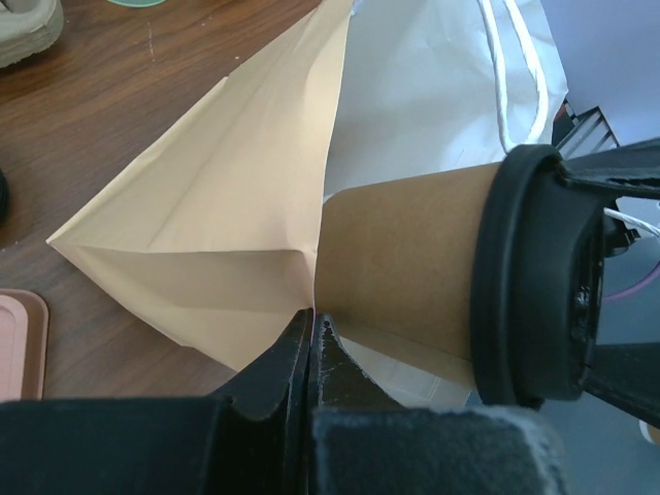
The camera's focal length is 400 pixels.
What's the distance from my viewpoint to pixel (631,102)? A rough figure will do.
About 64 cm.

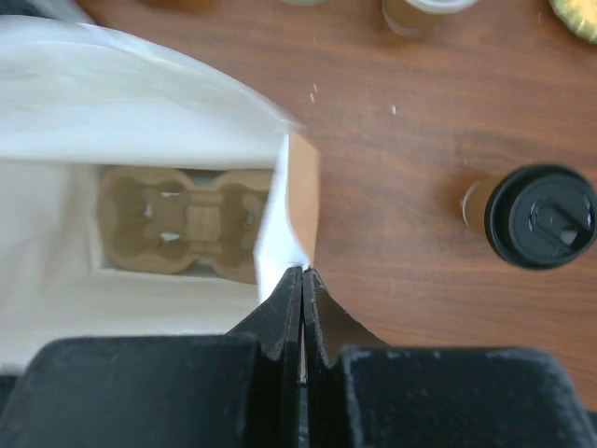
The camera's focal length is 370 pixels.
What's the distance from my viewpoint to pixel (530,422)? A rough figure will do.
About 3 cm.

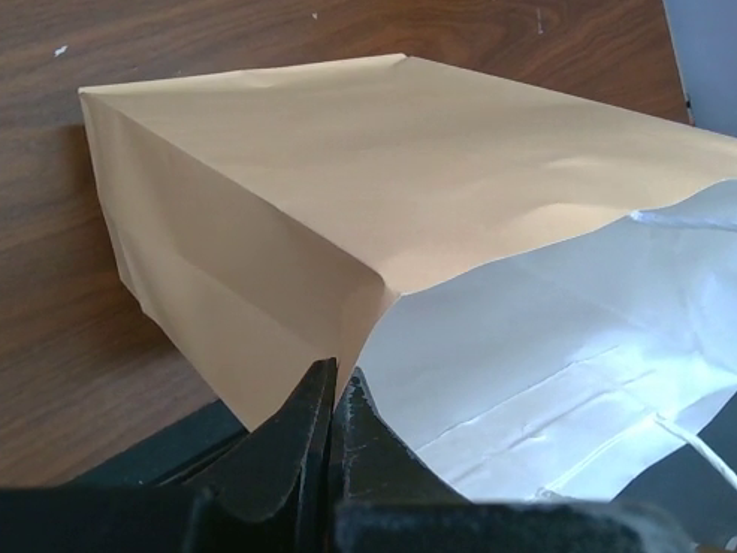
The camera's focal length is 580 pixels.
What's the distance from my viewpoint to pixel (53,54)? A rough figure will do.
About 33 cm.

